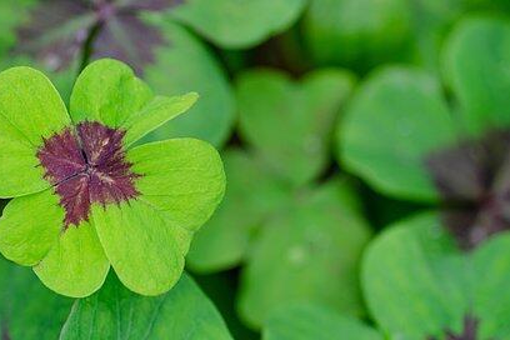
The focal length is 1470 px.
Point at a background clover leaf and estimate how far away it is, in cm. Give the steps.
Position in the image: (306, 255)
Edges: (246, 320), (355, 198)
Size in pixels = sqrt((355 - 246)^2 + (320 - 198)^2) = 164 px
Physical size ≈ 3.1 cm
Distance from the camera = focal length * physical size / size in pixels = 1470 * 3.1 / 164 = 27.8 cm
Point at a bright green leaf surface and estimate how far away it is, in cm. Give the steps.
Position in the image: (160, 213)
Edges: (125, 284), (198, 140)
Size in pixels = sqrt((198 - 125)^2 + (284 - 140)^2) = 161 px
Physical size ≈ 2.3 cm
Distance from the camera = focal length * physical size / size in pixels = 1470 * 2.3 / 161 = 21.0 cm
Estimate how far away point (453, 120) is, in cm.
29.1
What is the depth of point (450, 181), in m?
0.284
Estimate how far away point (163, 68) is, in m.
0.268
